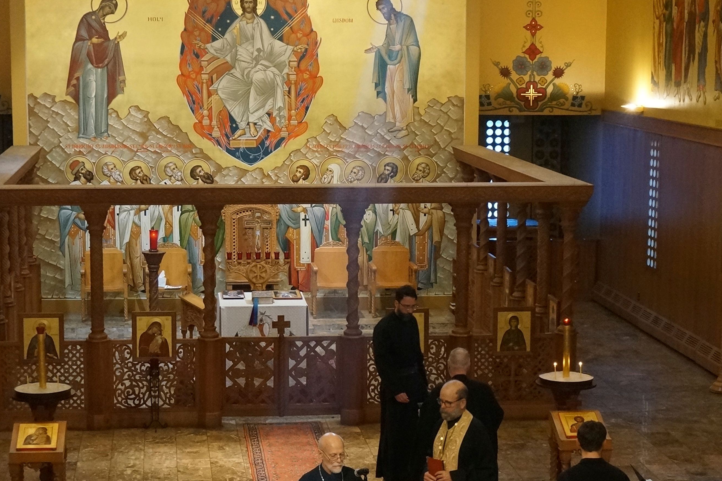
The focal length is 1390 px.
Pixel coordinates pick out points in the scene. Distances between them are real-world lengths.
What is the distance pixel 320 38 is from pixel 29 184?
16.3ft

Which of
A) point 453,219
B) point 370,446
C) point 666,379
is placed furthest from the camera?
point 453,219

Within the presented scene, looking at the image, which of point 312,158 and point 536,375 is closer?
point 536,375

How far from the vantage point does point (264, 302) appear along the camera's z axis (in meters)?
16.4

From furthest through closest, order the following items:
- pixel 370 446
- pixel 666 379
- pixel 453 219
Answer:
pixel 453 219 > pixel 666 379 > pixel 370 446

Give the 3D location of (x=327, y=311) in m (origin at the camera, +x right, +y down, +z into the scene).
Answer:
(-0.46, 0.97, 19.03)

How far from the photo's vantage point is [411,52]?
18622mm

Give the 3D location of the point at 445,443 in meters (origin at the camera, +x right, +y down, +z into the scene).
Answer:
(0.56, 1.35, 9.23)

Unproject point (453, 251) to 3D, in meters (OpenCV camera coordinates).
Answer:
(1.29, 0.15, 19.52)

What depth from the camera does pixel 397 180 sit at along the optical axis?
1888cm

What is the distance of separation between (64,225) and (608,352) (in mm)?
7319

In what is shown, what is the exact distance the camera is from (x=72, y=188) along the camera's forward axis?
1255 centimetres

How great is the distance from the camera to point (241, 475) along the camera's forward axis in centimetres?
1206

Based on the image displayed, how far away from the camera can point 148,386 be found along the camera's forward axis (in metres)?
13.3

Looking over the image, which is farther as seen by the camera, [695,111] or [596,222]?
[596,222]

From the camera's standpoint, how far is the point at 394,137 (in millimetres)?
18762

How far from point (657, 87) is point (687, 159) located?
1595 millimetres

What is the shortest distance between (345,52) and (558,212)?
16.2ft

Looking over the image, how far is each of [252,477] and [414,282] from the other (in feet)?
23.7

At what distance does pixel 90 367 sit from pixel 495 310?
395 centimetres

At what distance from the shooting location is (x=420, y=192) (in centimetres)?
1312

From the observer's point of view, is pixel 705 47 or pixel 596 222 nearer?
pixel 705 47

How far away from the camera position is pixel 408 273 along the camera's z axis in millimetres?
18712
